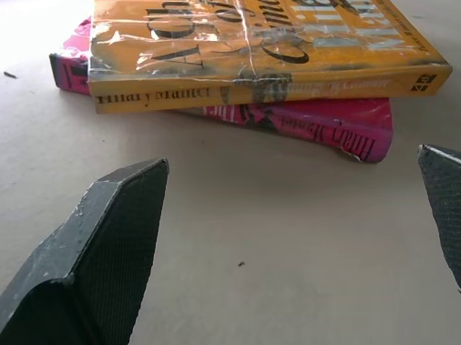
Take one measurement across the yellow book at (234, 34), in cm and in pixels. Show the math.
Actual span ≈ 21.4 cm
Edge pixels: (92, 34), (419, 34)
Span in the image = 419 - 92 = 327 px
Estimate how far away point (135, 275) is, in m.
0.077
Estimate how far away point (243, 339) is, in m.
0.132
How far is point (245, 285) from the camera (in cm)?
14.7
